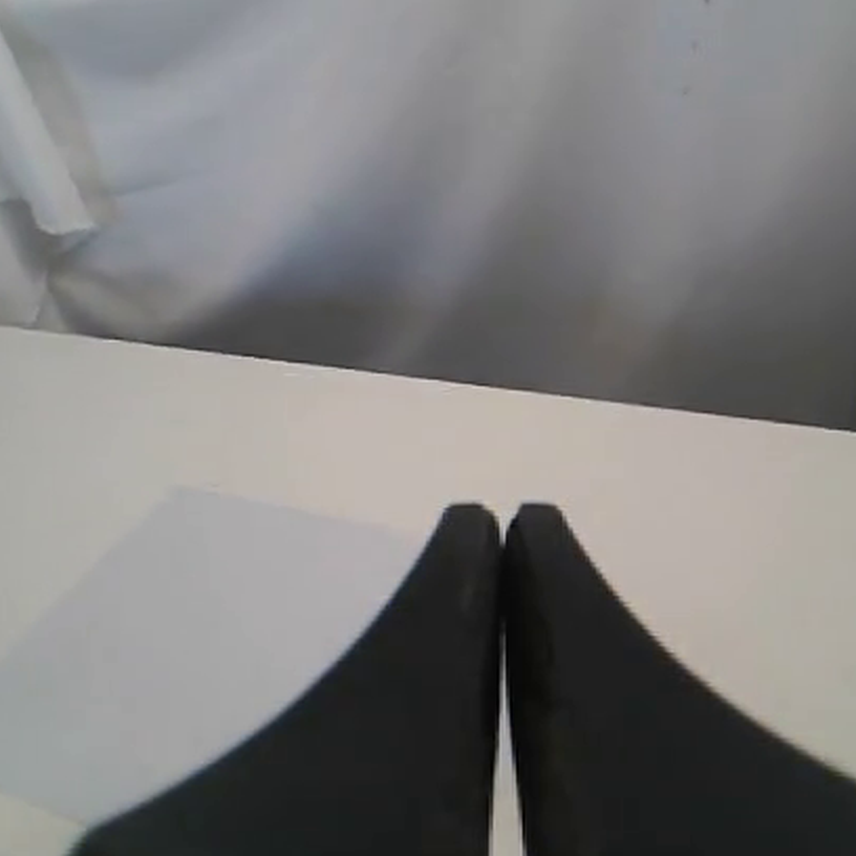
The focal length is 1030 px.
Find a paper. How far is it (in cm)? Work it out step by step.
Location: (229, 603)
Opposite edges: (27, 801), (312, 516)
Size in pixels = sqrt((312 - 27)^2 + (801 - 516)^2) = 403 px
Actual size ≈ 21.1 cm
Distance = focal length * actual size / size in pixels = 1030 * 21.1 / 403 = 53.9 cm
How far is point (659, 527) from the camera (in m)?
0.588
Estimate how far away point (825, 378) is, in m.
0.845
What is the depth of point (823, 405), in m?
0.858
